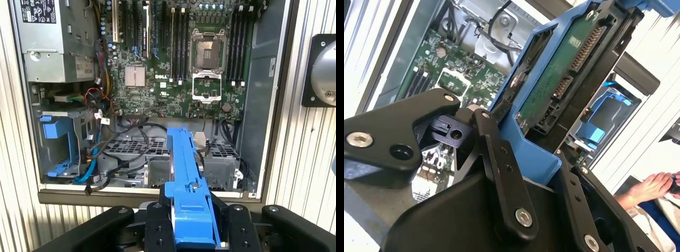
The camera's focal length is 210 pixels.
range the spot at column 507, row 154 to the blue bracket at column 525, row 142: 0.02 metres
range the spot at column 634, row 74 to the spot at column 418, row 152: 0.40 metres
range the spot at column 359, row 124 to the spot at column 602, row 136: 0.41 metres
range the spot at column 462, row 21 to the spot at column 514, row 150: 0.42 metres
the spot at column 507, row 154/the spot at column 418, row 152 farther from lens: The spot at column 507, row 154
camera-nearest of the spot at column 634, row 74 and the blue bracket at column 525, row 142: The blue bracket at column 525, row 142
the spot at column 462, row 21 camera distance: 0.44 metres
